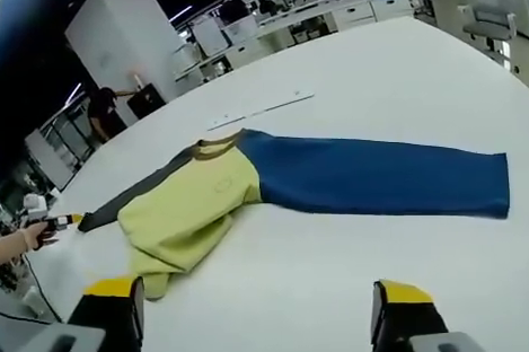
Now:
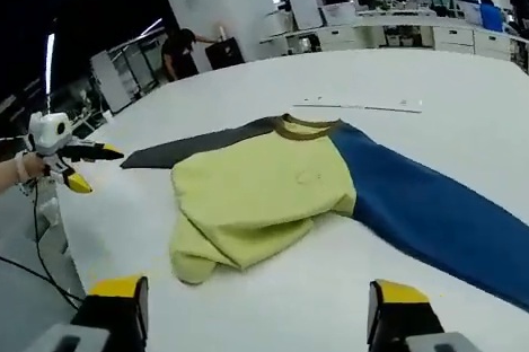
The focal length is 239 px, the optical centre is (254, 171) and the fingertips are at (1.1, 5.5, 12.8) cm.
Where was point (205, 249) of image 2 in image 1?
[156, 266]
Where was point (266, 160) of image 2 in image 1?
[190, 183]
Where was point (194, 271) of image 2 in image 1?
[155, 287]
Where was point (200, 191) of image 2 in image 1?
[143, 225]
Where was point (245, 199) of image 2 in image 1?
[176, 218]
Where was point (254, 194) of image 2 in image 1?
[182, 212]
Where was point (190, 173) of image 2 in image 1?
[133, 214]
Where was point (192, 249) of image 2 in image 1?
[147, 269]
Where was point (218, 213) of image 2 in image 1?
[157, 235]
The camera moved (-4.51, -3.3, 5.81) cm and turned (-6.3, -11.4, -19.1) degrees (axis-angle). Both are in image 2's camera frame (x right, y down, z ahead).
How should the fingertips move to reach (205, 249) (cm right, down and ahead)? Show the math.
Match in image 1: (156, 266)
Lens distortion: large, but it mostly cancels out here
Without the rotation = (156, 266) rotated by (6.3, 11.4, 19.1) degrees = (191, 206)
Parallax in y = 206 - 249 = -43 px
Pixels from centre = 206 - 171 = 35 px
Depth = (focal length * move down - pixels from centre * move ahead) / parallax = (239 * (-3.3) - 35 * 5.81) / (-43) = (-788.7 - 203.35) / (-43) = -992.05 / (-43) = 23.1 cm
Right of the camera ≈ -5.0 cm
Down from the camera ≈ 7.9 cm
From the fingertips = (right, down, depth) - fingertips = (-5.0, 7.9, 23.1) - (1.1, 5.5, 12.8) = (-6.1, 2.4, 10.3) cm
Between the fingers? no
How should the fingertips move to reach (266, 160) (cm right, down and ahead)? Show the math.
Match in image 1: (190, 183)
Lens distortion: too large to triangulate
Estimated depth ≈ 38.3 cm
Right of the camera = (x - centre x) * depth / focal length = (266 - 254) * 38.3 / 239 = 1.9 cm
Down from the camera = (y - centre y) * depth / focal length = (160 - 171) * 38.3 / 239 = -1.8 cm
From the fingertips = (right, down, depth) - fingertips = (1.9, -1.8, 38.3) - (1.1, 5.5, 12.8) = (0.8, -7.3, 25.5) cm
Between the fingers? no
